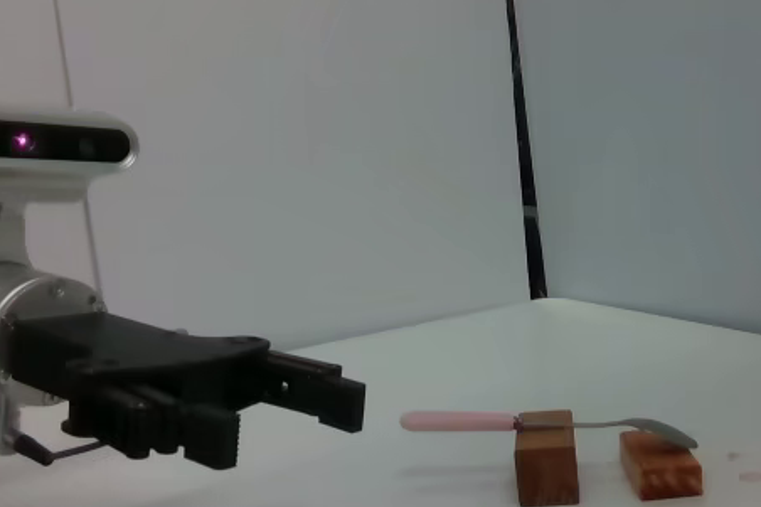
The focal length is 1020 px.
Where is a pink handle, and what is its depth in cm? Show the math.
Pixel: (415, 421)
Opposite edges: (401, 421), (514, 421)
Size in the image = 514 − 401 = 113 px
True size ≈ 6.1 cm
Distance = focal length × true size / size in the image = 1020 × 6.1 / 113 = 55.1 cm
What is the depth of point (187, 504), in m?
0.555
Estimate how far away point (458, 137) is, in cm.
98.1
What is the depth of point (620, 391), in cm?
69.4
